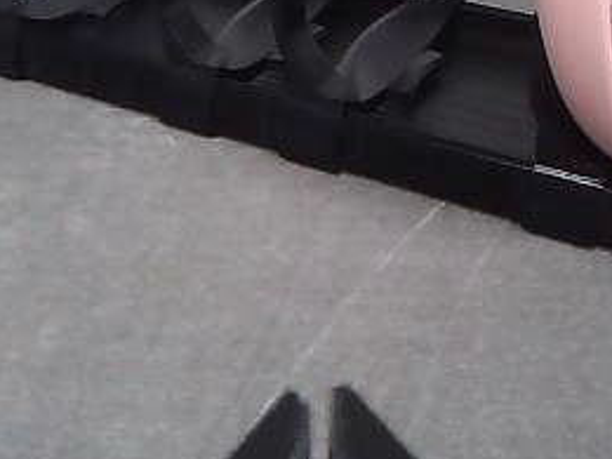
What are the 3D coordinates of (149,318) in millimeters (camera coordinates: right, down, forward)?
(-46, 26, 317)

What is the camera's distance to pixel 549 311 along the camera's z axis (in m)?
0.314

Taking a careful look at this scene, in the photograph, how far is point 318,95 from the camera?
1.210ft

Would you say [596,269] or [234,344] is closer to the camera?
[234,344]

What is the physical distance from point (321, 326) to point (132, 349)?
0.179ft

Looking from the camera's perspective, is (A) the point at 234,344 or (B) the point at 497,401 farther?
(A) the point at 234,344

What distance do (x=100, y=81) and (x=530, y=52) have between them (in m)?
0.172

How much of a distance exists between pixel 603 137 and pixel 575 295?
0.050m

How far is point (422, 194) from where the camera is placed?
36.3 cm

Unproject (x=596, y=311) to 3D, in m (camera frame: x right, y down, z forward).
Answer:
(0.085, 0.024, 0.313)

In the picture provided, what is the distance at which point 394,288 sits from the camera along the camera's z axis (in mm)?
325

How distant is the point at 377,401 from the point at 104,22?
0.806 ft

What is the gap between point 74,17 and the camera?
17.83 inches

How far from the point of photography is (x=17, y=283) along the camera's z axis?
1.088ft

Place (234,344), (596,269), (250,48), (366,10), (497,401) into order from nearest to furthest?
(497,401) < (234,344) < (596,269) < (250,48) < (366,10)

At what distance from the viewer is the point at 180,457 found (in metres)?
0.274

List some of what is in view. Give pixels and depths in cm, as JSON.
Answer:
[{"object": "black plate rack", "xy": [483, 118], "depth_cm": 39.5}]

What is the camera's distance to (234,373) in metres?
0.297
